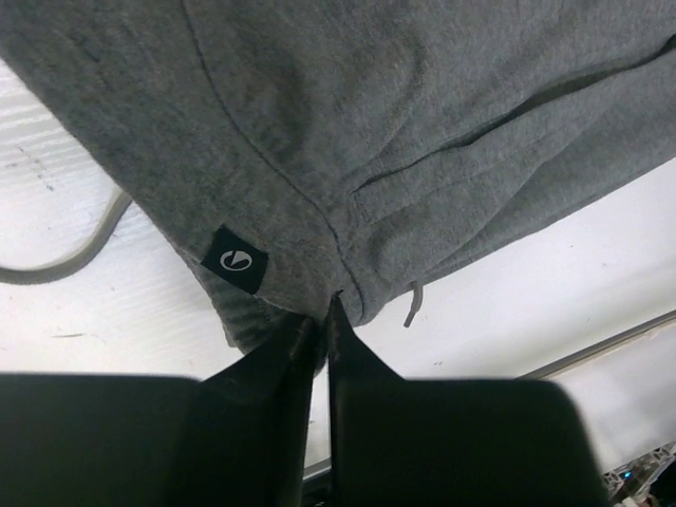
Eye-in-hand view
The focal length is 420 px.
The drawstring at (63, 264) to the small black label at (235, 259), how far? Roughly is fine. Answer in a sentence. The distance separating the drawstring at (63, 264) and the small black label at (235, 259) is roughly 8 cm.
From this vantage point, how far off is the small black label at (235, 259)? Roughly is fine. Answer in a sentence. The small black label at (235, 259) appears at a camera distance of 17 cm.
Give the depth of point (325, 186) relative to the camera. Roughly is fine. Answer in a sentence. The estimated depth of point (325, 186) from the camera is 19 cm.
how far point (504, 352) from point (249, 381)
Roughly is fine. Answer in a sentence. The distance from point (504, 352) to point (249, 381) is 35 cm.
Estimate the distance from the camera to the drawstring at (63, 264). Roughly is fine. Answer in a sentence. The image puts the drawstring at (63, 264) at a depth of 19 cm.
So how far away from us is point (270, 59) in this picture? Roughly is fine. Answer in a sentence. Point (270, 59) sits 16 cm from the camera.
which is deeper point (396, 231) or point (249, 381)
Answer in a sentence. Checking point (396, 231) against point (249, 381), the farther from the camera turns out to be point (396, 231).
